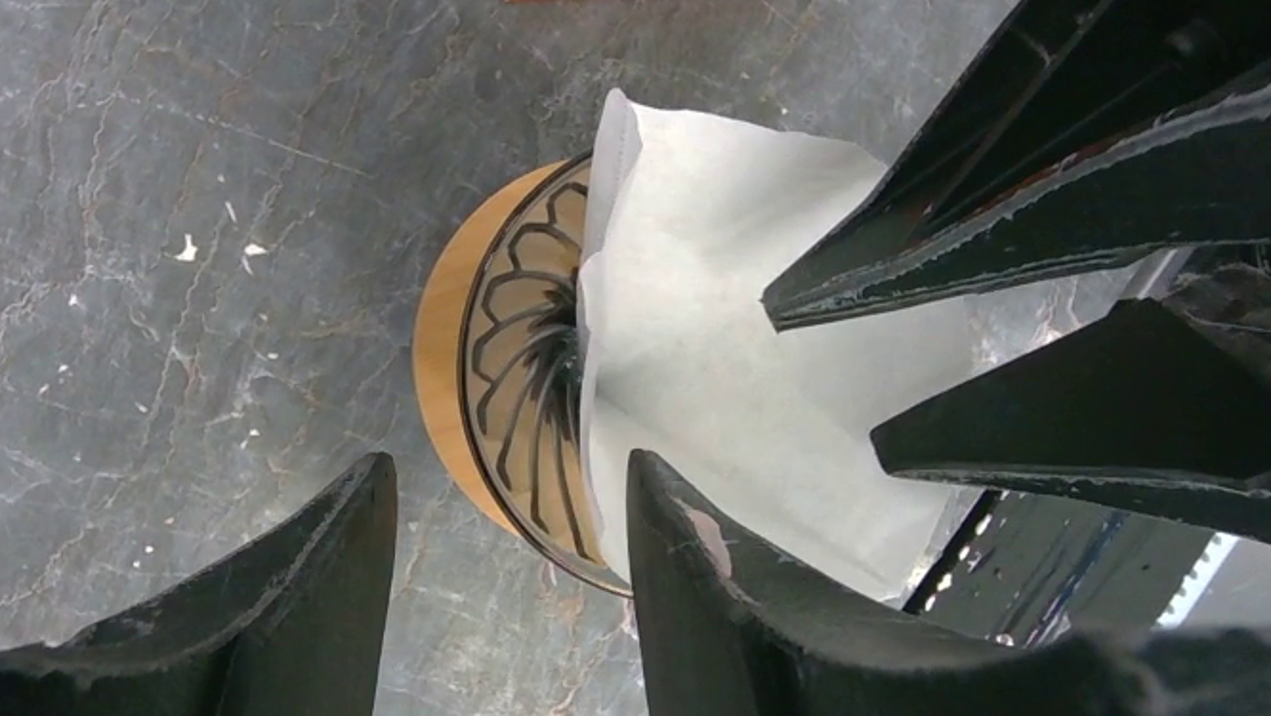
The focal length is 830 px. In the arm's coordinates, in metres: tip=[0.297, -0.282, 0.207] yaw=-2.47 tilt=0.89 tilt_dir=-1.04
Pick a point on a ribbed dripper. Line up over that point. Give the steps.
Ribbed dripper: pixel (529, 367)
Where the gripper would land: (482, 452)
Error right in the image ≈ 0.010 m
Error up in the image ≈ 0.019 m
Image right, in the arm's axes = (cos(yaw), sin(yaw)) = (cos(-2.47), sin(-2.47)) = (-0.783, -0.622)
Image up, in the arm's axes = (-sin(yaw), cos(yaw)) = (0.622, -0.783)
Move = error right * image right + error up * image up = 0.010 * (-0.783, -0.622) + 0.019 * (0.622, -0.783) = (0.004, -0.021) m
Goal = tip + move = (0.297, -0.282) + (0.004, -0.021) = (0.301, -0.303) m
Distance to move = sqrt(0.004^2 + (-0.021)^2) = 0.021 m
Lined up before moving (within 0.02 m)? 0.021 >= 0.02, so no
